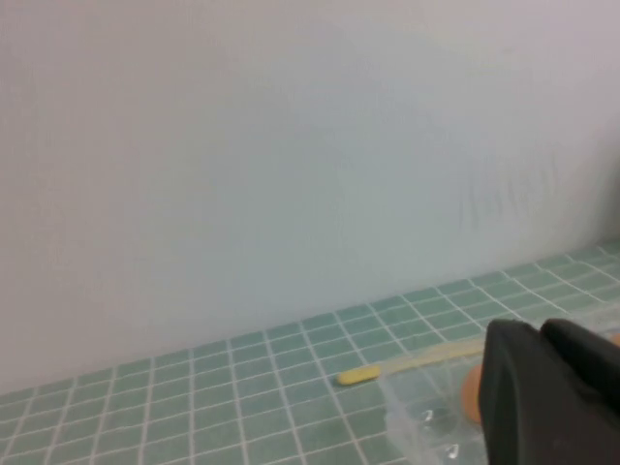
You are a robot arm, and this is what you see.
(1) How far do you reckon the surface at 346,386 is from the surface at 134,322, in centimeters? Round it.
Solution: 28
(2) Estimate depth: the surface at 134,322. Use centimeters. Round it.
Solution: 71
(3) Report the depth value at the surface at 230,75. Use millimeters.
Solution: 635
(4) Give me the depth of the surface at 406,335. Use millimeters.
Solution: 691
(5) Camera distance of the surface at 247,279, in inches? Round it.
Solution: 29
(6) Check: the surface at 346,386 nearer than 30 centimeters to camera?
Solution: No
